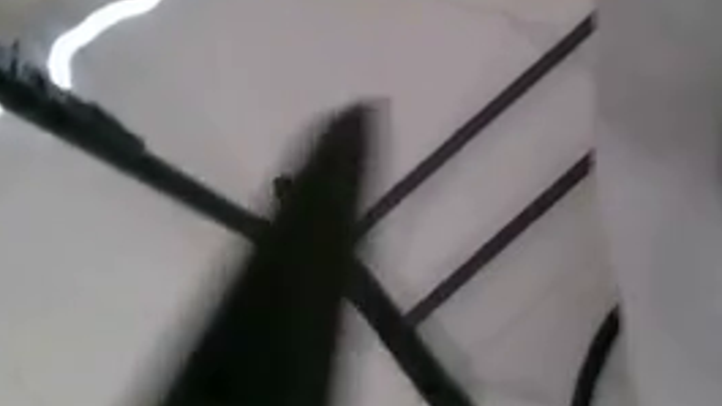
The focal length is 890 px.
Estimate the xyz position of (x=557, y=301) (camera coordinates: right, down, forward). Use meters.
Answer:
(0.229, 0.113, 1.014)

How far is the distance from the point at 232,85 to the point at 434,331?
0.487 m

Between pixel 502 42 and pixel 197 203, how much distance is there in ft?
1.774

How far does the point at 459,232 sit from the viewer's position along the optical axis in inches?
42.92

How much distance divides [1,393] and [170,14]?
1.926ft

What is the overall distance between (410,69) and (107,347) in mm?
545

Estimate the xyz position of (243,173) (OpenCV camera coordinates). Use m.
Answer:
(-0.154, -0.042, 1.249)

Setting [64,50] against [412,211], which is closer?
[412,211]

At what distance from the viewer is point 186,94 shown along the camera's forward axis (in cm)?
133.4

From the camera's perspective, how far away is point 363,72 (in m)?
1.228

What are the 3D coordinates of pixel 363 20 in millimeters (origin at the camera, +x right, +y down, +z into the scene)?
(8, -259, 1259)

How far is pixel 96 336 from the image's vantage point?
1253 millimetres

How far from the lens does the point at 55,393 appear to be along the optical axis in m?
1.247

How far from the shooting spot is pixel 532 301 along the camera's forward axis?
1.026 m

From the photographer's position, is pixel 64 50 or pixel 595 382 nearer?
pixel 595 382

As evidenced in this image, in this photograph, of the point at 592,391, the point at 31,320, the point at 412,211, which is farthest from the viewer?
the point at 31,320

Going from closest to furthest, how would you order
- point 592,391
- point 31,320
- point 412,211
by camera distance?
1. point 592,391
2. point 412,211
3. point 31,320

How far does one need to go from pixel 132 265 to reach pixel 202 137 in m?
0.200

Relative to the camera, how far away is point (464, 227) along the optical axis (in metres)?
1.091

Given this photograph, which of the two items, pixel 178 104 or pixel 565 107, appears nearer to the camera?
pixel 565 107

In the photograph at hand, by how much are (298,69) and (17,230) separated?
0.476 m

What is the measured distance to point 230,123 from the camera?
1.287 m

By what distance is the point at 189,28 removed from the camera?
1374 millimetres
